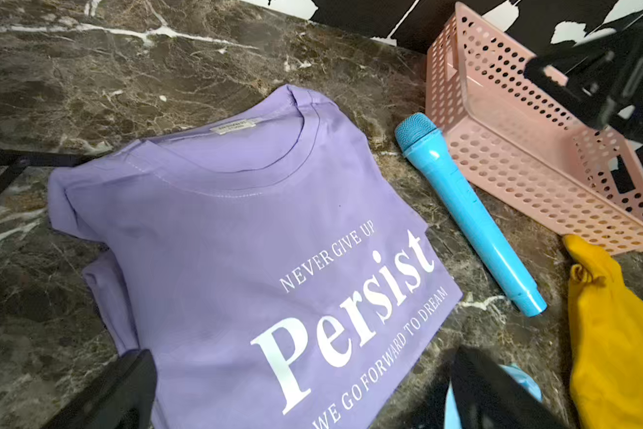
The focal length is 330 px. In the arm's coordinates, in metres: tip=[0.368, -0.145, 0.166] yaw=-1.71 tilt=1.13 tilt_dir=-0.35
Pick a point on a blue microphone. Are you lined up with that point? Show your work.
Blue microphone: at (419, 138)
Where the gripper would land if lowered straight down: (210, 396)
Error right in the picture ≈ 0.192 m
Error up in the picture ≈ 0.233 m
Picture right, in the arm's axes = (cos(yaw), sin(yaw)) = (cos(-1.71), sin(-1.71)) = (-0.139, -0.990)
Picture up, in the arm's axes = (-sin(yaw), cos(yaw)) = (0.990, -0.139)
Move = error right * picture right + error up * picture up = 0.192 * (-0.139, -0.990) + 0.233 * (0.990, -0.139) = (0.204, -0.222) m
Target = tip + move = (0.368, -0.145) + (0.204, -0.222) = (0.572, -0.367) m
Length of the move = sqrt(0.204^2 + (-0.222)^2) = 0.301 m
Lined up (within 0.02 m)? 0.301 >= 0.02, so no
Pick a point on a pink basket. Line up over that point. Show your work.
Pink basket: at (524, 150)
Where the gripper would land if lowered straight down: (210, 396)
Error right in the picture ≈ 0.303 m
Error up in the picture ≈ 0.222 m
Picture right, in the arm's axes = (cos(yaw), sin(yaw)) = (cos(-1.71), sin(-1.71)) = (-0.139, -0.990)
Picture up, in the arm's axes = (-sin(yaw), cos(yaw)) = (0.990, -0.139)
Move = error right * picture right + error up * picture up = 0.303 * (-0.139, -0.990) + 0.222 * (0.990, -0.139) = (0.178, -0.331) m
Target = tip + move = (0.368, -0.145) + (0.178, -0.331) = (0.546, -0.476) m
Length of the move = sqrt(0.178^2 + (-0.331)^2) = 0.376 m
Already lined up (within 0.02 m)? 0.376 >= 0.02, so no
